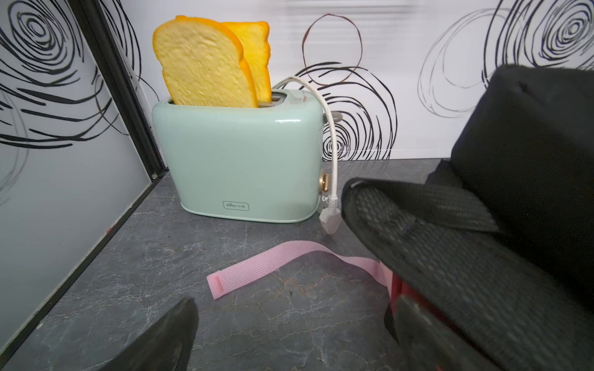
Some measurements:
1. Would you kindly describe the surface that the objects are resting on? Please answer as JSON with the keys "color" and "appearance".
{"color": "dark grey", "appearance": "smooth with a stone-like pattern"}
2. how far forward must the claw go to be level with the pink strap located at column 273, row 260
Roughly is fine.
0.13 m.
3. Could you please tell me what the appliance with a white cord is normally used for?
Toasting bread
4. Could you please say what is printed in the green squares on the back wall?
The wall has black swirling circles, not green squares.
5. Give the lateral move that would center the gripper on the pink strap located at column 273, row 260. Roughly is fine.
0.03 m left.
